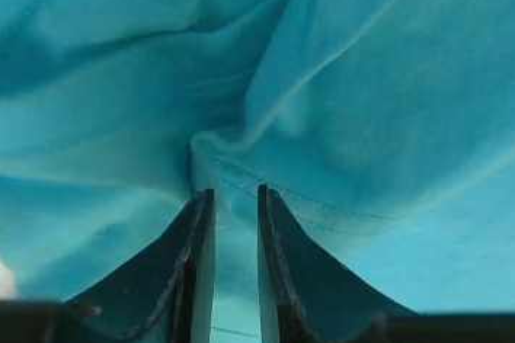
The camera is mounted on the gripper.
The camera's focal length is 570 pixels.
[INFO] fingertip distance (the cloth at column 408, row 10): 7 centimeters
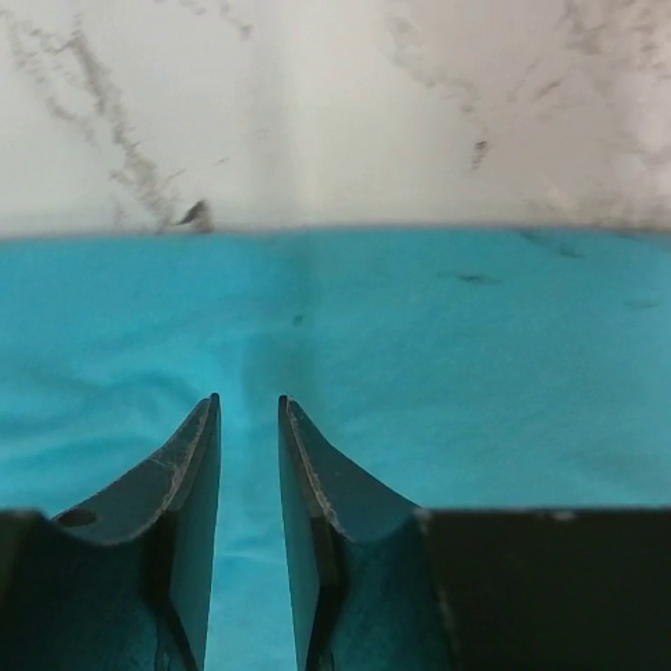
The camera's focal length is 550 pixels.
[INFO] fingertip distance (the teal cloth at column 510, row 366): 9 centimeters
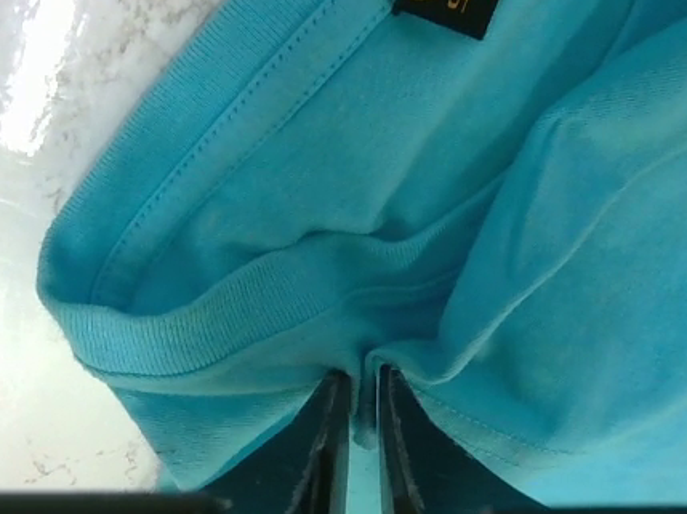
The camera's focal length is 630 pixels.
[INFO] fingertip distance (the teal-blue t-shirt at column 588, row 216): 6 centimeters
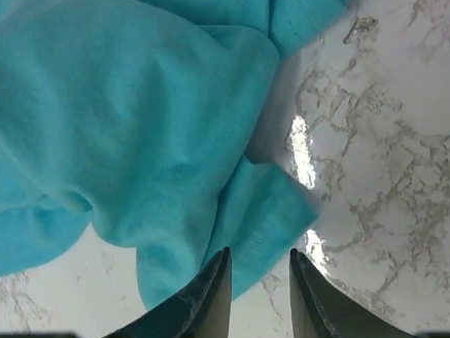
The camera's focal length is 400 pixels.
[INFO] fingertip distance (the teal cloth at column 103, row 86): 8 centimeters
